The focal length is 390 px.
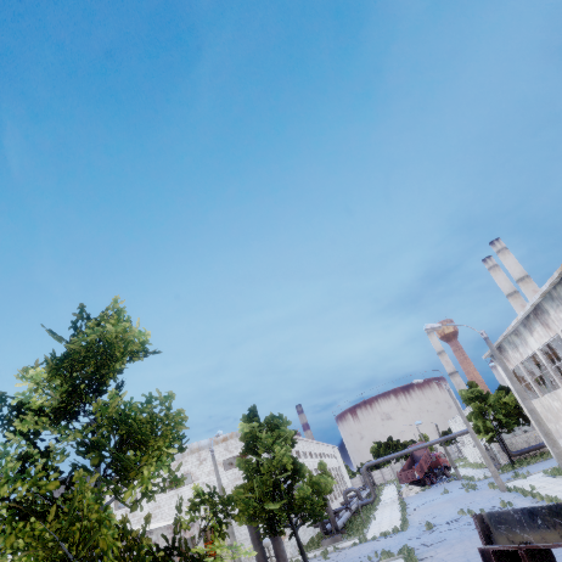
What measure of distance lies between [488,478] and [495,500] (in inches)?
664

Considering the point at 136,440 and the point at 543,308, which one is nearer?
the point at 136,440

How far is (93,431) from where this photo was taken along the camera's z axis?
8539 millimetres

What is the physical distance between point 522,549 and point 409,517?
99.4ft

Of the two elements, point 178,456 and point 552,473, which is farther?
point 178,456

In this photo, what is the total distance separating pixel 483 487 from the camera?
38.4 m

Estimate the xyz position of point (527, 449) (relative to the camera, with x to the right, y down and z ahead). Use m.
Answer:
(29.33, 20.72, 49.24)

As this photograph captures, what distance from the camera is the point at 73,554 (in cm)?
540

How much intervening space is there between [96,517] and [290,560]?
107ft

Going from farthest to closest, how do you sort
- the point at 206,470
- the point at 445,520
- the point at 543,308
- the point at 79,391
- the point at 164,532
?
the point at 206,470, the point at 445,520, the point at 543,308, the point at 164,532, the point at 79,391

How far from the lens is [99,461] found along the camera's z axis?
682cm

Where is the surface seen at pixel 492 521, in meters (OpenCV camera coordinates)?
(4.97, 5.82, 9.58)

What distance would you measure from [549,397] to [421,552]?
14310mm

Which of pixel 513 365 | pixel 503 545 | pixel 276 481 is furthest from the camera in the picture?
pixel 513 365

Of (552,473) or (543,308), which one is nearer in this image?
(543,308)

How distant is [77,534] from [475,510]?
1198 inches

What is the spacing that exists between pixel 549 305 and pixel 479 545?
13093 millimetres

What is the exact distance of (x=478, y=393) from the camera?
49.2m

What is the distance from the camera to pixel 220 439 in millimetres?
38015

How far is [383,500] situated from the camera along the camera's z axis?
191 feet

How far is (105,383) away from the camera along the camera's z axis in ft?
25.3

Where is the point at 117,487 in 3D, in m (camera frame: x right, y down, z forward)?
(-2.81, 3.53, 6.19)

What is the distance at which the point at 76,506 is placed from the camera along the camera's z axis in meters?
6.10
